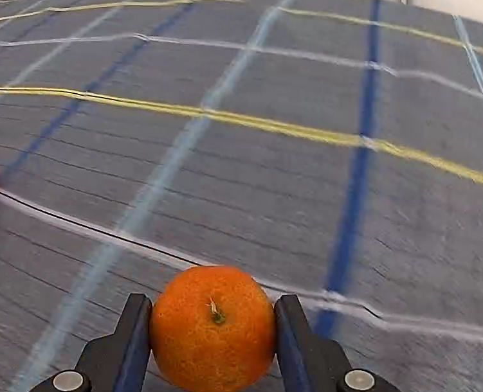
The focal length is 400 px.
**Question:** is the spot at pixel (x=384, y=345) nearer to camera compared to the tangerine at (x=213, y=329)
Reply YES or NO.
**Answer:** NO.

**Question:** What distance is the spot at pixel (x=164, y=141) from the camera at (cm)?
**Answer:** 23.8 centimeters.

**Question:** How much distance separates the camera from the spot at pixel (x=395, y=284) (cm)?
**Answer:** 16.1 centimeters.

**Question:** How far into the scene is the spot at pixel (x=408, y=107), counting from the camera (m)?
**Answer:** 0.256 meters.

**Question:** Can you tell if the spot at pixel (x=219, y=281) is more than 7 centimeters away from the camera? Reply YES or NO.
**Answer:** YES.

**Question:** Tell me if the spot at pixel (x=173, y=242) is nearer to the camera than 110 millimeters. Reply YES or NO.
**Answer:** NO.

